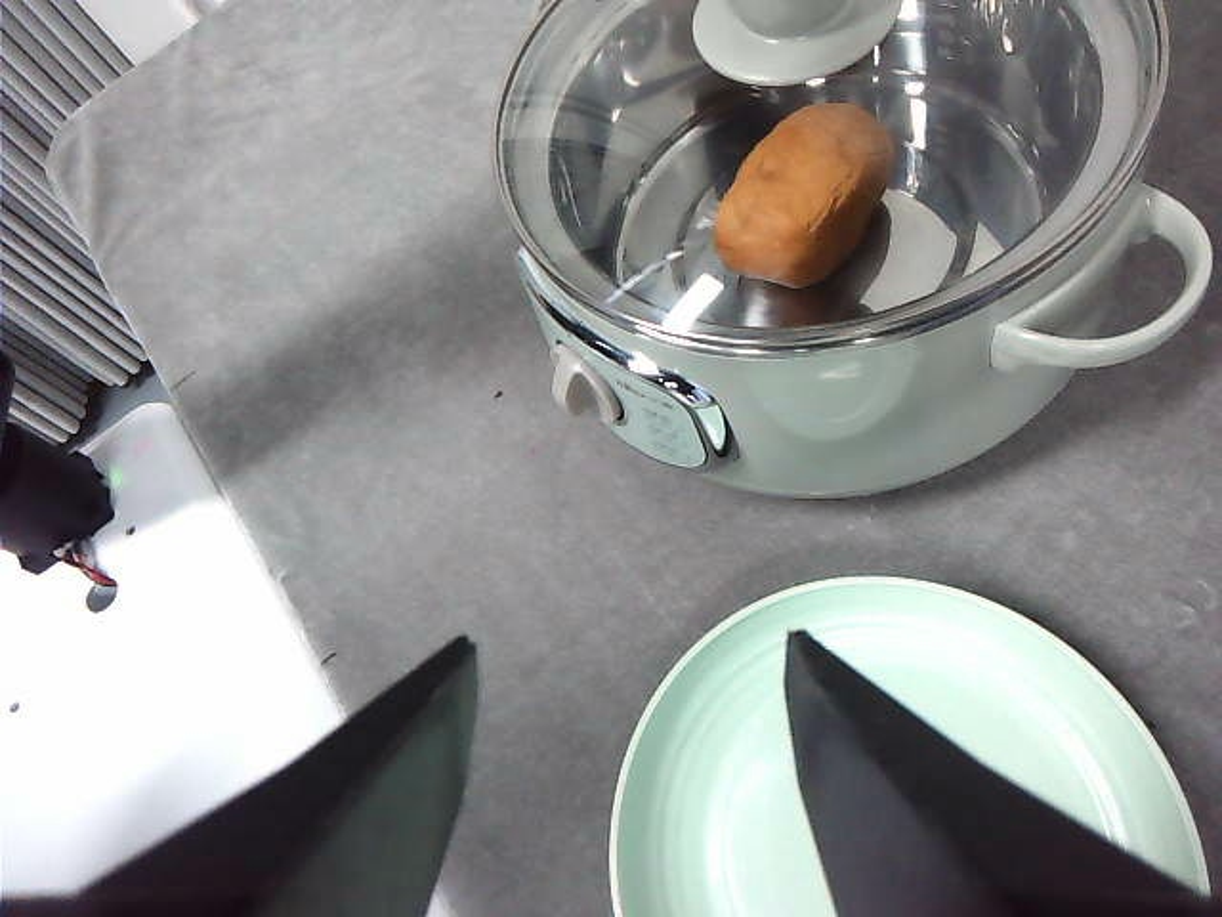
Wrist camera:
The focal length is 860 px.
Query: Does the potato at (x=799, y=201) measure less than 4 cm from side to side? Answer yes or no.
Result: no
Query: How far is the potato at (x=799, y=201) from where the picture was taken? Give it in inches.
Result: Approximately 13.6 in.
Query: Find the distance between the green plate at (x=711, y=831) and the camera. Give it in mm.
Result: Depth: 340 mm.
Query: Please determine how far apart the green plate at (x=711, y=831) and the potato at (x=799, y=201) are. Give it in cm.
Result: They're about 25.2 cm apart.
